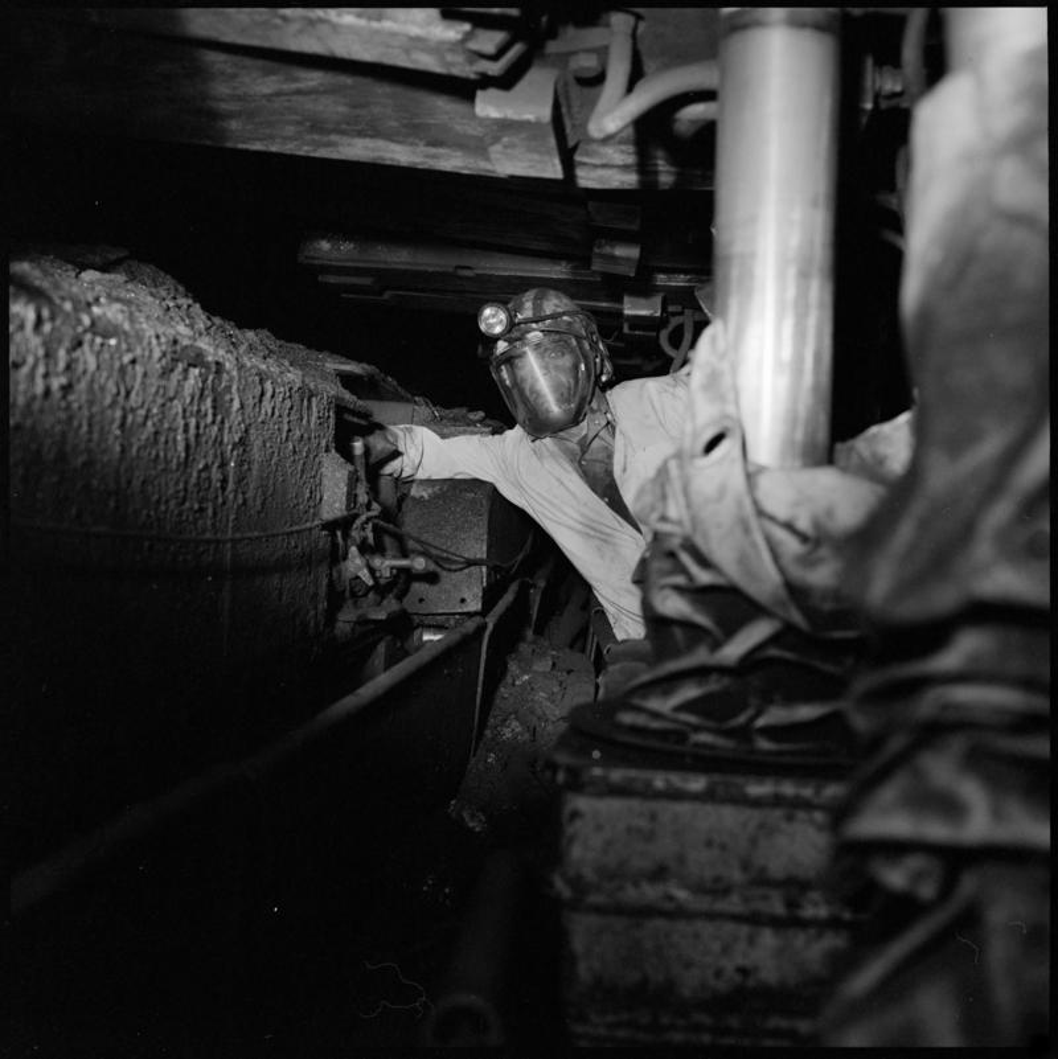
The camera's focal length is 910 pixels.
By my estimate, the wooden plank @ (300, 107) is 153 centimetres from the camera.
The distance between the lens and the metal pipe @ (213, 784) is 127 centimetres.
The depth of the rubber hose @ (655, 94) is 137 centimetres.
The distance between the lens and the vertical steel pipe @ (778, 222) is 115 centimetres.
